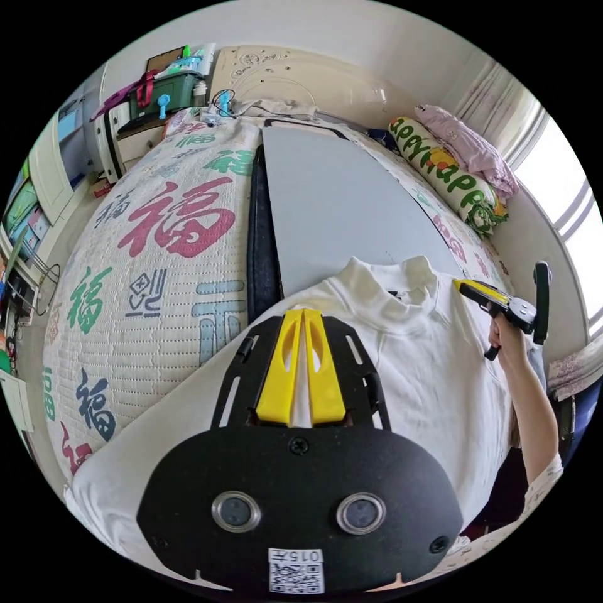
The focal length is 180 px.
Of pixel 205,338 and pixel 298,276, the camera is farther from pixel 298,276.
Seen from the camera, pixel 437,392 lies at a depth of 20.4 cm.
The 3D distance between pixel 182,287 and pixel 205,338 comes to 7.9 cm.
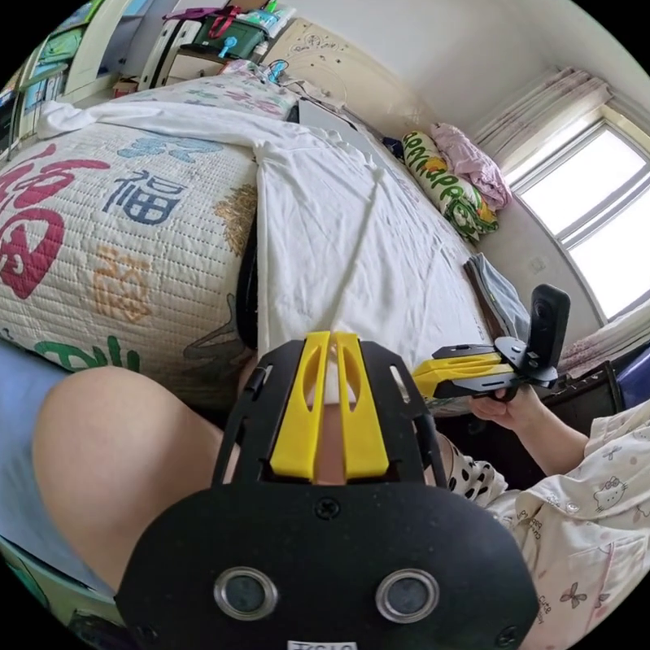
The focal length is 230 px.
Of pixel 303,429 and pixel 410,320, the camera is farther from pixel 410,320.
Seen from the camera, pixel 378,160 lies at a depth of 92.9 cm.
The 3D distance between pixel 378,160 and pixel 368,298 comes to 100.8 cm.
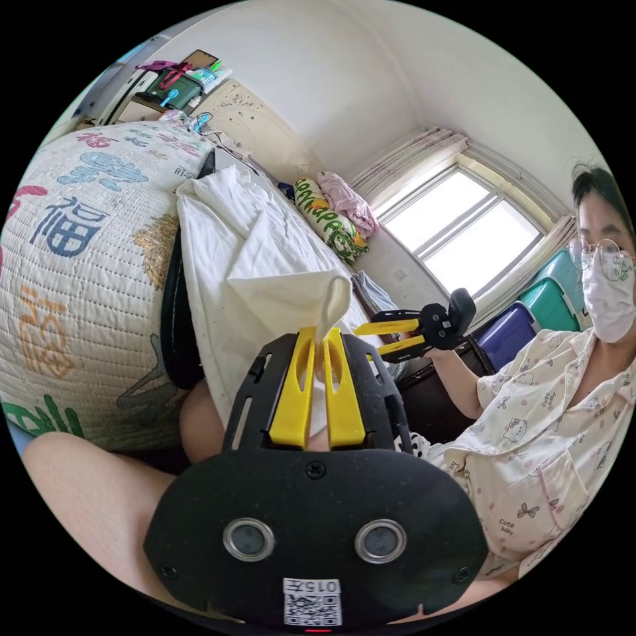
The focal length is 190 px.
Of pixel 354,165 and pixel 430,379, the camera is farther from pixel 354,165.
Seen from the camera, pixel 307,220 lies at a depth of 167.8 cm.
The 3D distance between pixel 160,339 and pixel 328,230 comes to 170.5 cm.
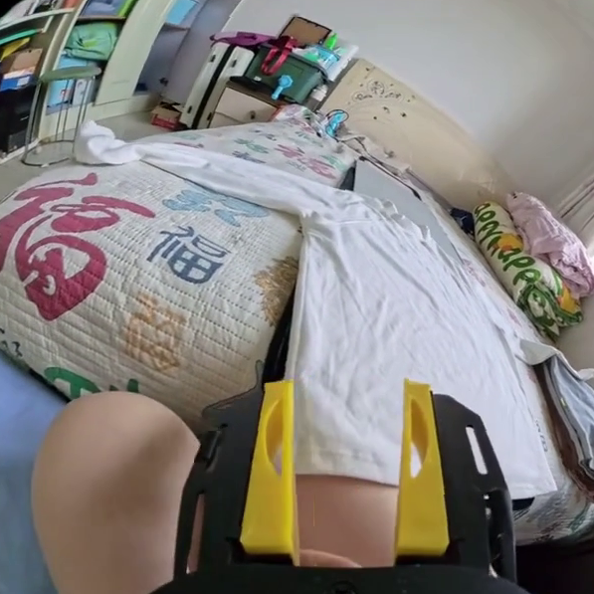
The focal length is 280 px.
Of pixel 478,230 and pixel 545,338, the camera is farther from pixel 478,230.
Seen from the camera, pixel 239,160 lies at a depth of 64.0 cm.
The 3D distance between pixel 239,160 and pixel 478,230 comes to 197.9 cm.
